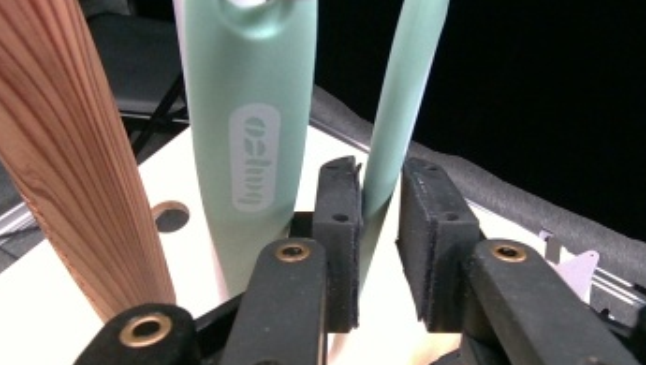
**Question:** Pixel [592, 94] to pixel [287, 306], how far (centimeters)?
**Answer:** That's roughly 129.6 centimeters.

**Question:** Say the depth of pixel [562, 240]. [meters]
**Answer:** 1.332 meters, roughly.

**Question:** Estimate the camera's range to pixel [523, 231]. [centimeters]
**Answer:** 56.9 centimeters.

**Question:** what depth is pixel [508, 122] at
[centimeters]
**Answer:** It's about 126.9 centimeters away.

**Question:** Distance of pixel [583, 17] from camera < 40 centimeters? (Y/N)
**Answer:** N

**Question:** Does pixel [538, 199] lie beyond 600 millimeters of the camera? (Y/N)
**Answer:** Y

